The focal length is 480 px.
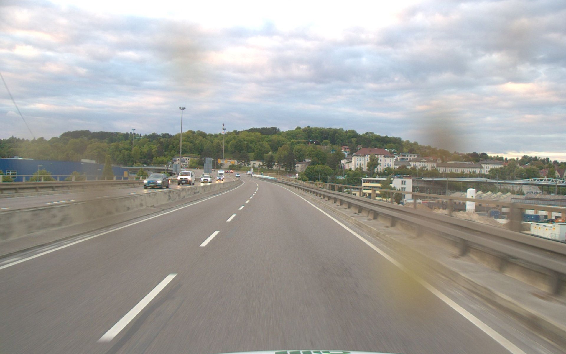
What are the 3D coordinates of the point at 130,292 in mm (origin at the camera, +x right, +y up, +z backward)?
(-2055, -1472, -6216)

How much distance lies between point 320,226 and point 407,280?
7904 mm

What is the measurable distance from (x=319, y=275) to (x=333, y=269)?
0.51 metres

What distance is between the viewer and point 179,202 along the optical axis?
25551mm

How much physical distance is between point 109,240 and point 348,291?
6.74 metres

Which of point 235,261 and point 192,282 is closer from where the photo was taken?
point 192,282

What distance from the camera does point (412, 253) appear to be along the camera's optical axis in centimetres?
931

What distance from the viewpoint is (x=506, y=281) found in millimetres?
6265

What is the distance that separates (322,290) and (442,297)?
156cm

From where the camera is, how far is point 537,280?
6057mm

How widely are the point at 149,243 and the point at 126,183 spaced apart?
41.3m

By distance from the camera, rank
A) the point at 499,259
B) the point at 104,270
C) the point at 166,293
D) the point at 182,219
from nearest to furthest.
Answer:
the point at 166,293 → the point at 499,259 → the point at 104,270 → the point at 182,219

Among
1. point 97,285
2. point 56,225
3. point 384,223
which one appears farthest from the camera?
point 384,223

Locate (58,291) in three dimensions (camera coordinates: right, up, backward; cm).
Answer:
(-298, -146, -619)

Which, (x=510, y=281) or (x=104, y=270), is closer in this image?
(x=510, y=281)

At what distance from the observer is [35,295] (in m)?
6.06

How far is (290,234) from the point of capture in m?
12.7

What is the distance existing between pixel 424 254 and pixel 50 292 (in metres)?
6.05

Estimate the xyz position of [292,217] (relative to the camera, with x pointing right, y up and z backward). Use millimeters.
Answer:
(169, -1546, -17823)

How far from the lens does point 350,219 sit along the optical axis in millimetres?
16952

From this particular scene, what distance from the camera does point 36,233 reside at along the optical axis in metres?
11.1

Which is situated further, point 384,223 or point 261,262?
point 384,223

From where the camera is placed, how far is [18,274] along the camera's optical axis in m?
7.34
